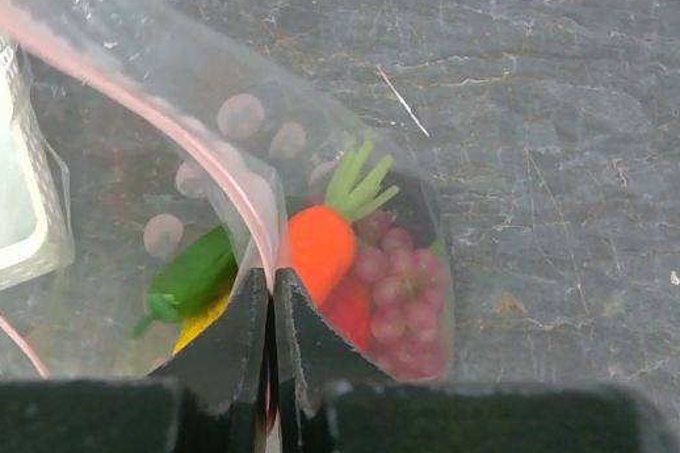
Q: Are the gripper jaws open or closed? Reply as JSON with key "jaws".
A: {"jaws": "closed"}
Q: My fingers vs the green veg at pixel column 192, row 271: how far apart, left to right?
A: 4.3 centimetres left.
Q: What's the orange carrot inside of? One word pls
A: Bag
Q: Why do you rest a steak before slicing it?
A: So it keeps more of its juices
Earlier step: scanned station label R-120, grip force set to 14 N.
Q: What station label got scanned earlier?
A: The scanned station label was R-120.
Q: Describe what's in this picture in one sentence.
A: A dark gripper pinches the pink edge of a see-through bag holding what look like toy produce, including a carrot, a green pepper and grapes, on a grey stone-like surface with part of a white basket at the left.
